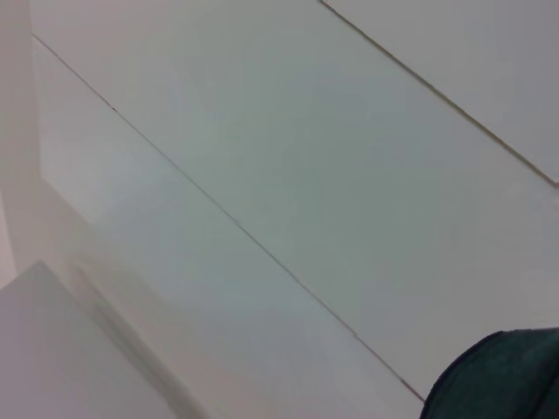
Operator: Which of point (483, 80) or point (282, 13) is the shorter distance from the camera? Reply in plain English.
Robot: That would be point (483, 80).
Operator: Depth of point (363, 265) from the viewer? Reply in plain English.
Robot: Somewhere near 65.1 centimeters.
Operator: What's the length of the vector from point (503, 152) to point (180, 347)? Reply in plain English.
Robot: About 87.8 centimeters apart.
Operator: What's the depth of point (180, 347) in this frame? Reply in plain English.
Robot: Roughly 115.6 centimeters from the viewpoint.
